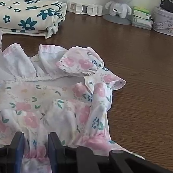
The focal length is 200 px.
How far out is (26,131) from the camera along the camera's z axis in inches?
6.24

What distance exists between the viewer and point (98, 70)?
262 mm

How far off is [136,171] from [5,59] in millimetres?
226

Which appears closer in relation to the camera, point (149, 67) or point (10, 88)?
point (10, 88)

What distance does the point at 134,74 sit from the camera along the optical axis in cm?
30.1

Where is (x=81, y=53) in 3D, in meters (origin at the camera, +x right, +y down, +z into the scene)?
(-0.006, -0.045, 0.279)

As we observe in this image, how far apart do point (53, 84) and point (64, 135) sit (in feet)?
0.296

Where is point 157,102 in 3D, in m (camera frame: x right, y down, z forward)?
(0.093, 0.020, 0.252)

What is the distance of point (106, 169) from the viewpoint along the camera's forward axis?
87 millimetres

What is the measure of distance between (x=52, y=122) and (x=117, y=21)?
1.446ft

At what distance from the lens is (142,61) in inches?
13.71

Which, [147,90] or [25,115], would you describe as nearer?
[25,115]

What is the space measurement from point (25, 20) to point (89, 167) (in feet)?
1.086

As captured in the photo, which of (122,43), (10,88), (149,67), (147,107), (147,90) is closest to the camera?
(10,88)

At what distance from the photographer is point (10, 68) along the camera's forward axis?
0.249 meters

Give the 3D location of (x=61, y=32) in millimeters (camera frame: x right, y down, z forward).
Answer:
(-50, -113, 411)

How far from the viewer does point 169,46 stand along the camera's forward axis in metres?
0.453

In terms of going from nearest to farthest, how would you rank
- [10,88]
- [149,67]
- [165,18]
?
[10,88], [149,67], [165,18]

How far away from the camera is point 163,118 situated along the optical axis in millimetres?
227

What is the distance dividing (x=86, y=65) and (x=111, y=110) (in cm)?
7.5

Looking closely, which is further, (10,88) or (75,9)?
(75,9)

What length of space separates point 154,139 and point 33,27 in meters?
0.283

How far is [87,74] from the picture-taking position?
24.0 centimetres
